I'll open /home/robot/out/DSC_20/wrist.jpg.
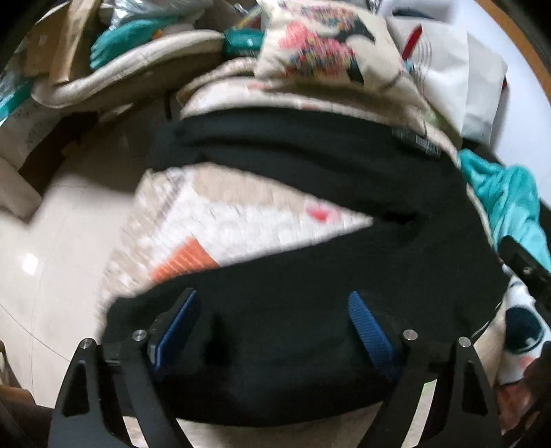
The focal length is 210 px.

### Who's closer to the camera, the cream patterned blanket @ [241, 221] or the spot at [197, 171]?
cream patterned blanket @ [241, 221]

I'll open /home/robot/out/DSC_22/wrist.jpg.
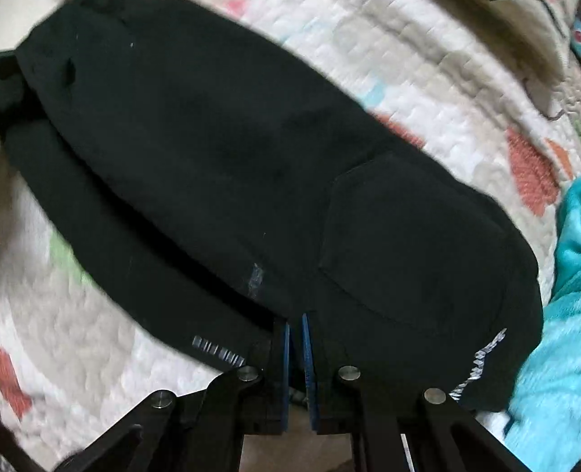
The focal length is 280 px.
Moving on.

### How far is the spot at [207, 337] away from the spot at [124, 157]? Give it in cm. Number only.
10.9

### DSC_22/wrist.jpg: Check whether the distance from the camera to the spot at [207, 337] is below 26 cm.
Yes

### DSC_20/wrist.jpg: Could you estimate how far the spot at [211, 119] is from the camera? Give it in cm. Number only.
25.7

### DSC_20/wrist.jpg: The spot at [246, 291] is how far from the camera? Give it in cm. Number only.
14.4

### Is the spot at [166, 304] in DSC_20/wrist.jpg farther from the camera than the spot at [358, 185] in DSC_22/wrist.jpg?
No

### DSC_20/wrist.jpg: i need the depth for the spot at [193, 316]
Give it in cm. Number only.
10.3

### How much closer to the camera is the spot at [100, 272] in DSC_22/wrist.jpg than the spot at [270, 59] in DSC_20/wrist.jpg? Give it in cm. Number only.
15.2

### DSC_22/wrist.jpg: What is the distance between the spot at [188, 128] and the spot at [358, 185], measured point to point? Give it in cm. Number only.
10.3

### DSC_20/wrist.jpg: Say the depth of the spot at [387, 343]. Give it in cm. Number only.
6.5

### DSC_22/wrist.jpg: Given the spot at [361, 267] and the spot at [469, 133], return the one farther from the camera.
spot at [469, 133]

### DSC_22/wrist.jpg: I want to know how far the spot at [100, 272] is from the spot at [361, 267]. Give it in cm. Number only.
14.9

